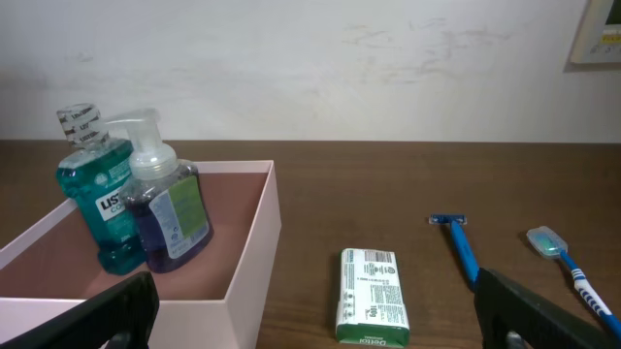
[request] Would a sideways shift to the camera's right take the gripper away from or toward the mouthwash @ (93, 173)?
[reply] Away from
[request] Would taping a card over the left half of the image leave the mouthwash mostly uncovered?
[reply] No
